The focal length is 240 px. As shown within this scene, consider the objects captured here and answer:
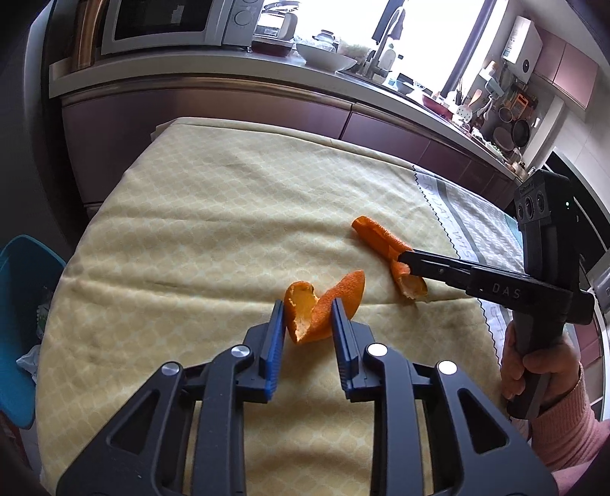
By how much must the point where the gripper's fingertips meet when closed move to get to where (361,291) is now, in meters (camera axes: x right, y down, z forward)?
(0.035, -0.006, 0.018)

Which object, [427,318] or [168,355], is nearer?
[168,355]

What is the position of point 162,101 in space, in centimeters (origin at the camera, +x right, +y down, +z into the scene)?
(-30.0, -30.2, 34.8)

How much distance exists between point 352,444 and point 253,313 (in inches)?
3.93

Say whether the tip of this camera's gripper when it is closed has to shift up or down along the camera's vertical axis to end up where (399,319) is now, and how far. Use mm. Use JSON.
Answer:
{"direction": "down", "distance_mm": 21}

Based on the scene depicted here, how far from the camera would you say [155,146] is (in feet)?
0.68

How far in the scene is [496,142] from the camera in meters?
1.33

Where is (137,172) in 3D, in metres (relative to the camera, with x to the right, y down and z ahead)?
(-0.161, -0.071, 0.173)

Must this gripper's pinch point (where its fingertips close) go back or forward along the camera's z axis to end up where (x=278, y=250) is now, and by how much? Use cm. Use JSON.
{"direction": "forward", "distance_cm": 4.1}

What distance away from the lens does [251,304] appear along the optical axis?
137 millimetres

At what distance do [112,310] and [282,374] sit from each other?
0.11 meters

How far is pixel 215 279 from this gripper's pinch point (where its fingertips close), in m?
0.06

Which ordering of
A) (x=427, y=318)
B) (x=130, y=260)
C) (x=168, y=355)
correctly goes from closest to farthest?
1. (x=168, y=355)
2. (x=130, y=260)
3. (x=427, y=318)

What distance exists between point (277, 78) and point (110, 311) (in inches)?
19.59

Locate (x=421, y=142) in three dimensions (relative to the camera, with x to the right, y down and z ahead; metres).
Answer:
(0.380, -0.345, 0.658)

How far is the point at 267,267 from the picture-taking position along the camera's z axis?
0.16 metres

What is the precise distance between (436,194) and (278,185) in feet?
0.94

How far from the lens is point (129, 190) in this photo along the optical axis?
15.6cm

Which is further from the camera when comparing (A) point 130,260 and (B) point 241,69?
(B) point 241,69

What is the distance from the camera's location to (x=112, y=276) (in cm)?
11.2

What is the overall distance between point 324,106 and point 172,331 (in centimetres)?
55.2

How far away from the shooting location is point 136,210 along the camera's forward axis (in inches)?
5.82

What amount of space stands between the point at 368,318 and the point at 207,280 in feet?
0.37

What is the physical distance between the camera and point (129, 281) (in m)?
0.12

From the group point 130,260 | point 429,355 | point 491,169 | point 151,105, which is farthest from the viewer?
point 491,169

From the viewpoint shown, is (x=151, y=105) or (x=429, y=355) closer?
(x=429, y=355)

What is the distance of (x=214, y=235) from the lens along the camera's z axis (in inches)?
6.28
